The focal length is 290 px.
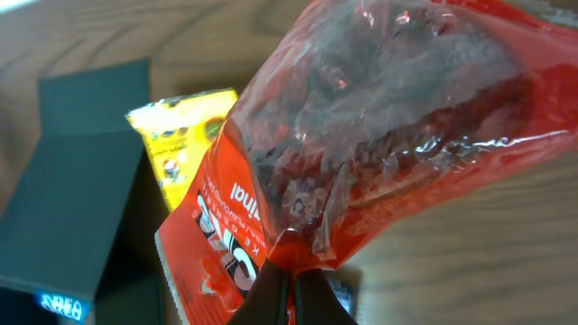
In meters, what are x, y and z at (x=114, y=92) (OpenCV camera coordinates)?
(-0.208, -0.083, 0.351)

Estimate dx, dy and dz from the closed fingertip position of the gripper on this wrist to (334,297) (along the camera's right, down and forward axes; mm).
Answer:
(11, -6, -32)

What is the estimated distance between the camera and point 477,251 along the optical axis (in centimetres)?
22.4

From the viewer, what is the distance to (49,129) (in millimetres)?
397

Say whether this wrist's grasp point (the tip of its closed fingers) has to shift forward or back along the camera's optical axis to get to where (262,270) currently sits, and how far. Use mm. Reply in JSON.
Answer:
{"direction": "back", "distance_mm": 19}

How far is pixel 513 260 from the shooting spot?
0.22m

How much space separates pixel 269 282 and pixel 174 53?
310 mm

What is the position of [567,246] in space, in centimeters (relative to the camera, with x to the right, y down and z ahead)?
(19.8, 6.0, 20.4)

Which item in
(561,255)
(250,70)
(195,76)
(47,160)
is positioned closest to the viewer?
(561,255)

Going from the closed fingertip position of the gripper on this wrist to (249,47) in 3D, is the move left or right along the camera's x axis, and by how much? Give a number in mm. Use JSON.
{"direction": "left", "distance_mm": 35}

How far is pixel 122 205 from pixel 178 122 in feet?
0.37

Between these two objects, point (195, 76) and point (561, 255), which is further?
point (195, 76)

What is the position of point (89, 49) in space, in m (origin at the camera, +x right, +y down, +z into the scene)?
(-0.246, -0.140, 0.363)

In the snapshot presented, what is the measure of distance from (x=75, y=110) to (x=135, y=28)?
14.1cm

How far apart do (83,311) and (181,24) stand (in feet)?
0.99

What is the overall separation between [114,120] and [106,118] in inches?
0.57

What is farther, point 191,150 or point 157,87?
point 157,87

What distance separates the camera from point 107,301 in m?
0.28

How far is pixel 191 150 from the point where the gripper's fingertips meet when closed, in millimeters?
198

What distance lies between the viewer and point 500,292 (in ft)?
0.72

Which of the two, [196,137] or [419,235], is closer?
[419,235]

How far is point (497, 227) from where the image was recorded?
0.717 feet

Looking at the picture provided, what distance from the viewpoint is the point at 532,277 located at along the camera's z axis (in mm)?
213

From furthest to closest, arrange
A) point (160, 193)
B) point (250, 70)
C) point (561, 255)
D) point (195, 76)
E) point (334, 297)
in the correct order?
point (160, 193) → point (195, 76) → point (250, 70) → point (561, 255) → point (334, 297)

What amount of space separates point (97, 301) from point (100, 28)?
12.15 inches

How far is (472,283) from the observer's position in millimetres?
227

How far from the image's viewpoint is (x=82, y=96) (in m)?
0.37
